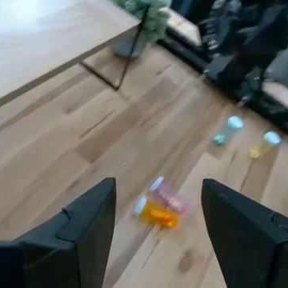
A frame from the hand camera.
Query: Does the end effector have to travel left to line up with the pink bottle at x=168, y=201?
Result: no
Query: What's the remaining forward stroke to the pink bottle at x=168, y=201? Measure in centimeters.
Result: 25.8 cm
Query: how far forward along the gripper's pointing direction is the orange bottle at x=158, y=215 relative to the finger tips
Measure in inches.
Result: 8.9 in
